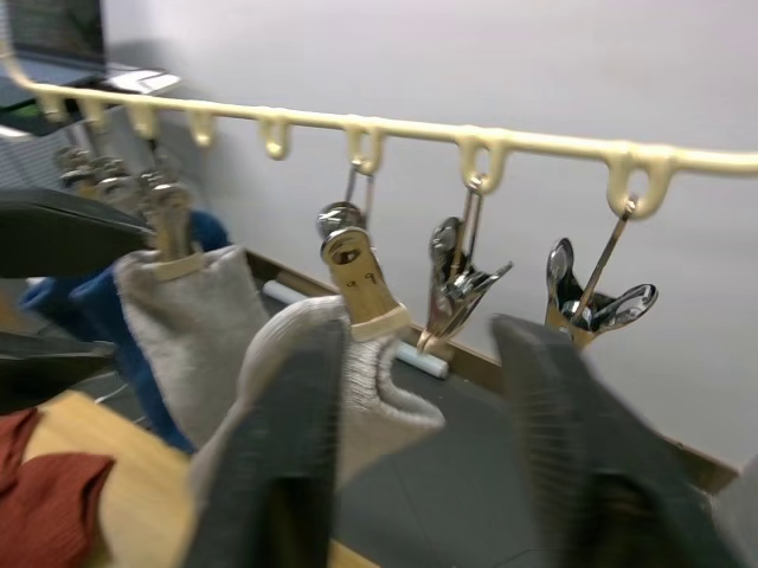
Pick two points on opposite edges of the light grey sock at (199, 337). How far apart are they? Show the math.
Actual span ≈ 7.1 cm
Endpoints: (146, 357), (266, 312)
Span in pixels = √((266 - 146)² + (357 - 312)²) = 128 px
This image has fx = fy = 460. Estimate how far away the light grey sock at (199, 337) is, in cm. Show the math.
Distance = focal length × actual span / span in pixels = 460 × 7.1 / 128 = 25.5 cm
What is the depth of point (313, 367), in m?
0.079
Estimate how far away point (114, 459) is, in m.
0.337
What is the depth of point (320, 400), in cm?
7.0
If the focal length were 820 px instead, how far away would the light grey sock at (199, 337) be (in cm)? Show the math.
Distance = focal length × actual span / span in pixels = 820 × 7.1 / 128 = 45.5 cm
